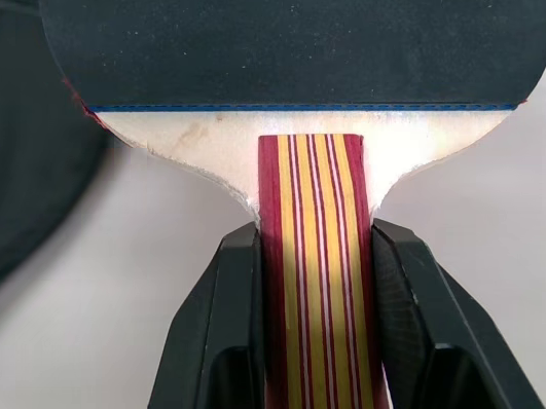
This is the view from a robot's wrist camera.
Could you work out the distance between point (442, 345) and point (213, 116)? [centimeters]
7.2 centimeters
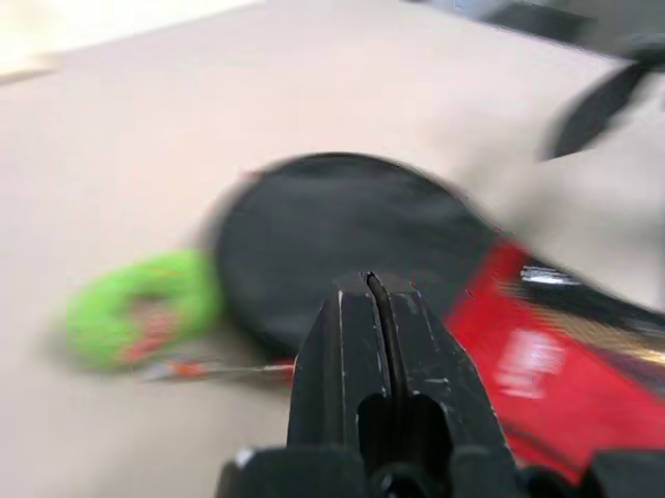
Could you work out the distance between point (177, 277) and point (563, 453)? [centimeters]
19.9 centimeters
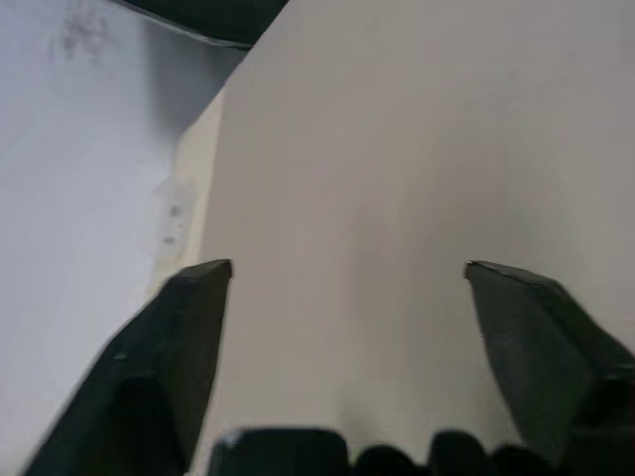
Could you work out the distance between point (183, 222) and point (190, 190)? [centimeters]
5.7 centimeters
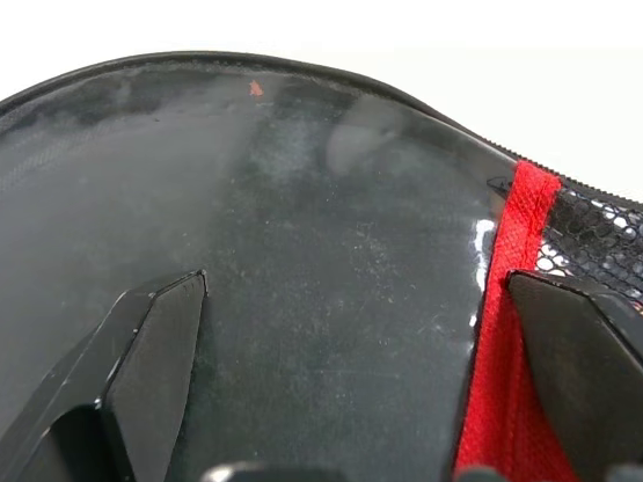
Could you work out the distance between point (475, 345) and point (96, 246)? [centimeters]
9.7 centimeters
